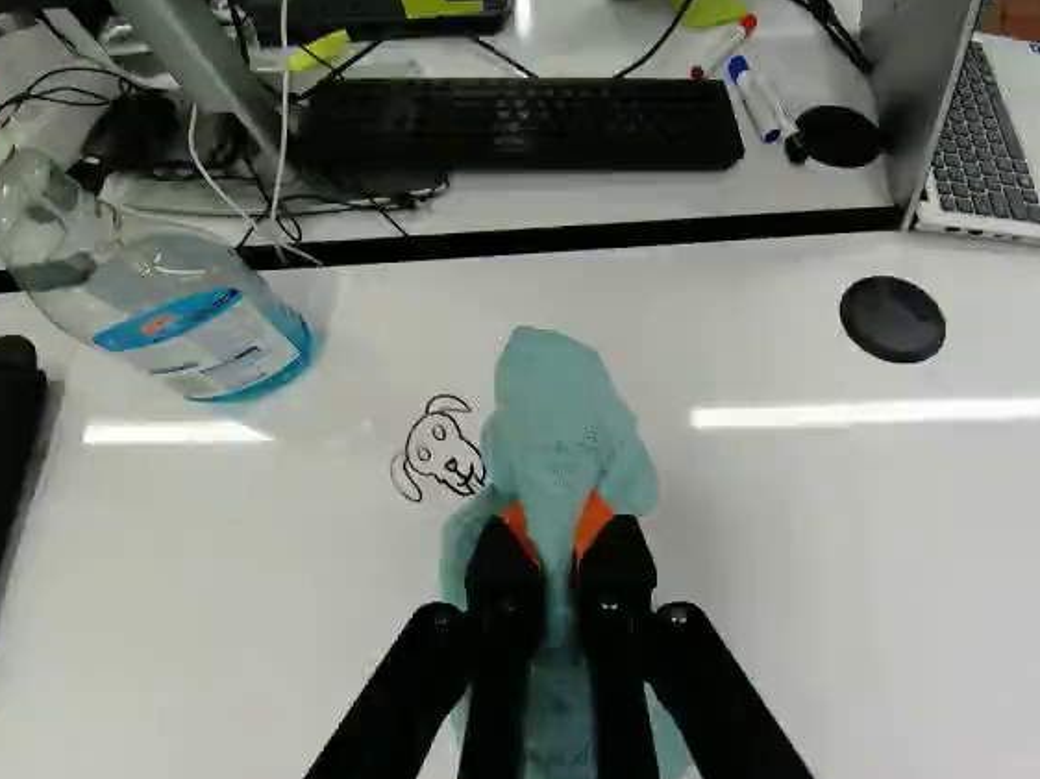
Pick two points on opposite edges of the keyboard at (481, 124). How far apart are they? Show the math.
Actual size ≈ 43.1 cm
Endpoints: (302, 127), (735, 122)
Size in the image = √((735 - 302)² + (127 - 122)²) = 433 px
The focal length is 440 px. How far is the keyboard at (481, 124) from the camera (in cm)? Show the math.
Depth = focal length × actual size / size in the image = 440 × 43.1 / 433 = 43.8 cm
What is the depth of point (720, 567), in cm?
32.5
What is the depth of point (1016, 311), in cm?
39.1
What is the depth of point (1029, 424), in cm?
35.7
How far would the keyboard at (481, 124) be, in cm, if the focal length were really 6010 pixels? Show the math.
Depth = focal length × actual size / size in the image = 6010 × 43.1 / 433 = 598.2 cm
